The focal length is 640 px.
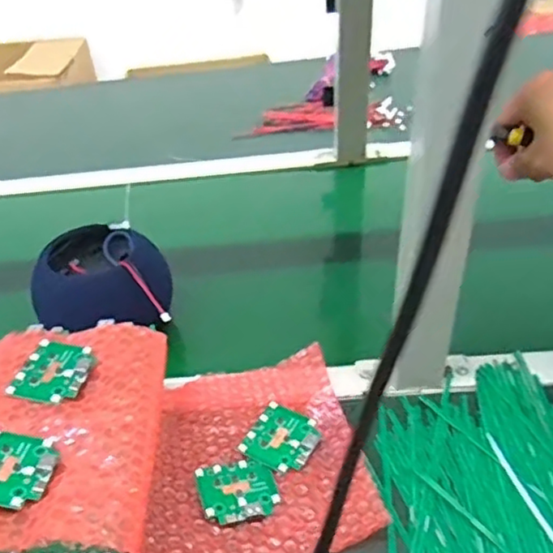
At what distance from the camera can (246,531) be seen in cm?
44.1

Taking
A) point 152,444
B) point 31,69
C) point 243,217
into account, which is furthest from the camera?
point 31,69

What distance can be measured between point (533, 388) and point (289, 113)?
66.1 centimetres

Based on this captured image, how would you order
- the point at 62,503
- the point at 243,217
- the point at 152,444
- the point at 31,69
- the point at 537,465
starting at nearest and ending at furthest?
1. the point at 62,503
2. the point at 152,444
3. the point at 537,465
4. the point at 243,217
5. the point at 31,69

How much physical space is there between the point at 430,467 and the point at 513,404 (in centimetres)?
9.9

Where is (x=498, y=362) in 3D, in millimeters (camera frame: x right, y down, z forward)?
(196, 80, 576)

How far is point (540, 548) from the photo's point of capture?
423 millimetres

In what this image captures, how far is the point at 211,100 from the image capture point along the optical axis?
1.232 metres

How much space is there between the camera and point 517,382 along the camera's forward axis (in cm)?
55.4

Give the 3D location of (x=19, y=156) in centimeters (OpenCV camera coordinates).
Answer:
(-46.0, -20.8, 115.2)

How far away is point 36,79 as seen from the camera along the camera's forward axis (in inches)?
78.81

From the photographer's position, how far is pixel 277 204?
926 millimetres

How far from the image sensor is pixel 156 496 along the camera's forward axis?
0.463 metres

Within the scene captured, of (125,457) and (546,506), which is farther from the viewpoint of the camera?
(546,506)

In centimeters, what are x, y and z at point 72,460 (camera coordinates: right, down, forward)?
(-13.4, 12.1, 39.5)

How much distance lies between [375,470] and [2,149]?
3.132 ft

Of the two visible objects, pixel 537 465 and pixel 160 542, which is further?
pixel 537 465

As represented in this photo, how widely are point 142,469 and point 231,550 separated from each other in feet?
0.318

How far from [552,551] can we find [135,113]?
41.43 inches

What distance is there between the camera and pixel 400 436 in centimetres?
51.3

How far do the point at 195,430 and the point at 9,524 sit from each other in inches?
7.56

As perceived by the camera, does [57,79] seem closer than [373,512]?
No

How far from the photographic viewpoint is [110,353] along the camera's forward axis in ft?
1.549
